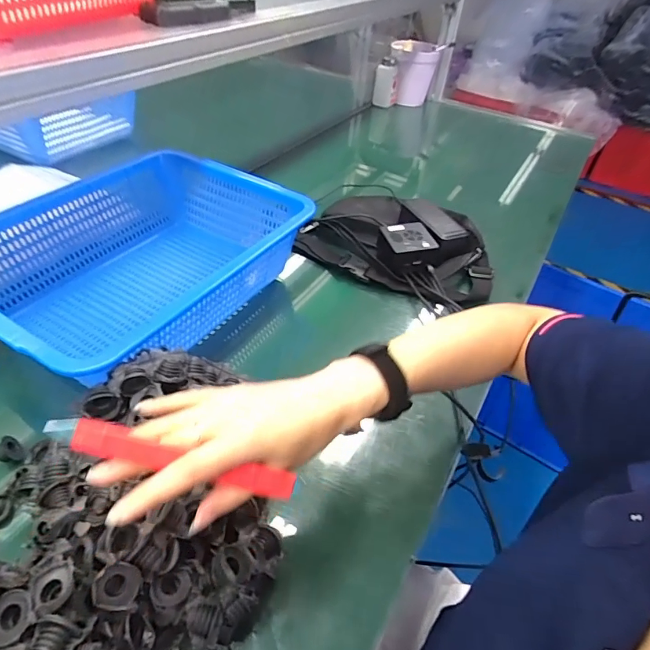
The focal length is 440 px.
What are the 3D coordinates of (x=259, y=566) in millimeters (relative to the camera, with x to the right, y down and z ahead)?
(-51, 191, 347)

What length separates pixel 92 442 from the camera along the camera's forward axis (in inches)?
10.06

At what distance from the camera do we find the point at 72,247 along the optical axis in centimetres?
62.5

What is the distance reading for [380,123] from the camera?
1.305 meters

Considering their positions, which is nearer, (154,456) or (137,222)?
(154,456)

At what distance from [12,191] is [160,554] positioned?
74.8cm

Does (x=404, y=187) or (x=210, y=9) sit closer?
(x=210, y=9)

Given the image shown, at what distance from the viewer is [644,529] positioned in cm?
19.0

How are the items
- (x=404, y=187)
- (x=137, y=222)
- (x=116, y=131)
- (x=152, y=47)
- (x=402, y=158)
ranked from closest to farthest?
(x=152, y=47), (x=137, y=222), (x=116, y=131), (x=402, y=158), (x=404, y=187)

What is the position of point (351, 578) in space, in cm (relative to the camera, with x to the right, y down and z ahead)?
(2.4, 22.8, 39.6)

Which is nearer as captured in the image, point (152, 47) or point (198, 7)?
point (152, 47)

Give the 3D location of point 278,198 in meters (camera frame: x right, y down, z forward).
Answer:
(-0.068, -0.185, 0.646)

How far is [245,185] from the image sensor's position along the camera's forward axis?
0.651 metres

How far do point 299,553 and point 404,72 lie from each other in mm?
1215

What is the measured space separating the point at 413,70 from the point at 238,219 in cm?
83.5

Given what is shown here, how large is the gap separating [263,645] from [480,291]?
1.712ft

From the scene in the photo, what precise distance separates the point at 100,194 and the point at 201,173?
0.151 metres

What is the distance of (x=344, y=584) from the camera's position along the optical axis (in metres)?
0.392

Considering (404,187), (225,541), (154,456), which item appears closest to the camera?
(154,456)

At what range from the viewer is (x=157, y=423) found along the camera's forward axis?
11.36 inches

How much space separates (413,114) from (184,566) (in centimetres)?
134.7

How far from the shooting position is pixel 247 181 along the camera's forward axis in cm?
64.7

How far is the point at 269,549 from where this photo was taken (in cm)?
37.2
